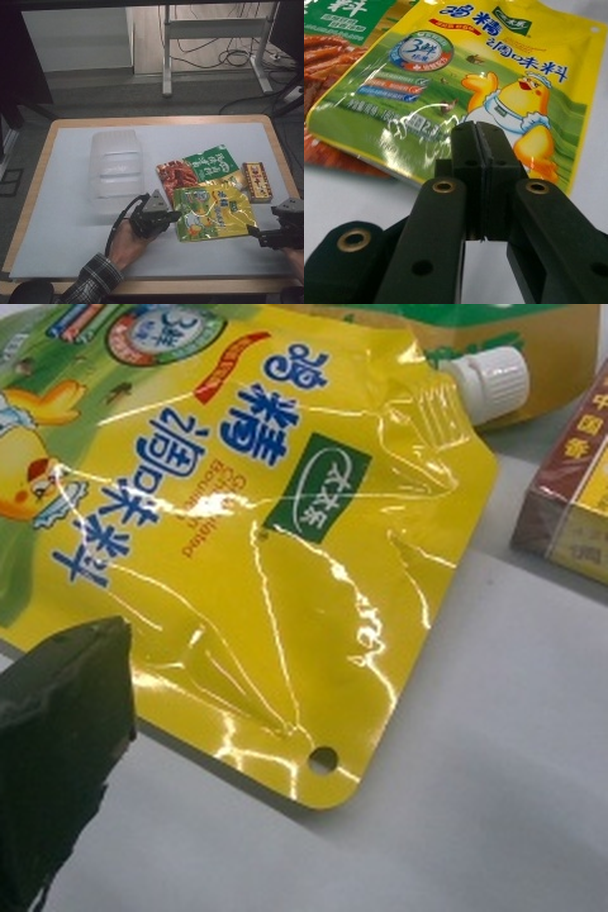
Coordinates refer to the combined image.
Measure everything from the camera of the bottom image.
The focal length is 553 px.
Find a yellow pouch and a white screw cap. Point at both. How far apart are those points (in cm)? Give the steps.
Yellow pouch: at (216, 517), depth ≈ 15.5 cm
White screw cap: at (487, 370), depth ≈ 16.2 cm
Gap across the image ≈ 9.0 cm
Depth gap = 16.2 - 15.5 = 0.7 cm
Distance = sqrt(gap across the image^2 + depth gap^2) = sqrt(9.0^2 + 0.7^2) = 9.0 cm
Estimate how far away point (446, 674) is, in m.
0.141
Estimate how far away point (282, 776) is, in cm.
12.4
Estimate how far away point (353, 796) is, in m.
0.127
